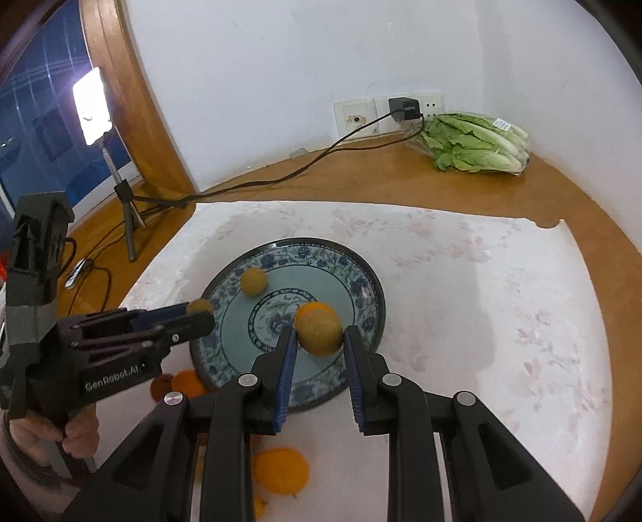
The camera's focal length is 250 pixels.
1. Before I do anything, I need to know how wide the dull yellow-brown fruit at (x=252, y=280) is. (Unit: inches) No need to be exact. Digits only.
1
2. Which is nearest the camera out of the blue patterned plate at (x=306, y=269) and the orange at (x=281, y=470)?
orange
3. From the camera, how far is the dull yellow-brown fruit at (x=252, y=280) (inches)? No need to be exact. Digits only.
9
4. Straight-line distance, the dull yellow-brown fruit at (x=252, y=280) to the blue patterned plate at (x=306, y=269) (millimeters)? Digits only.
54
